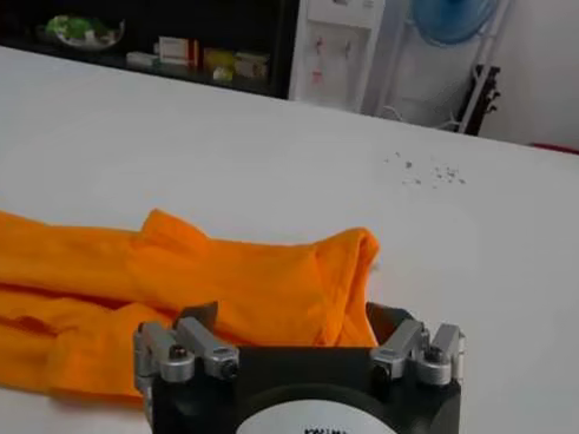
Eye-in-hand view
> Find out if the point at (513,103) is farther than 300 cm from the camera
No.
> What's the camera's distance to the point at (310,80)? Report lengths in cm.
154.6 cm.
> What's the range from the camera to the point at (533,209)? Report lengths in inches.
18.6 in.
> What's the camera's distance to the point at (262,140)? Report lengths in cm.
52.9 cm.
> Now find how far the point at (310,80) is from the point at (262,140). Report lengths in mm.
1115 mm.
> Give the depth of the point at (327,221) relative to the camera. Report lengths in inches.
15.8 in.
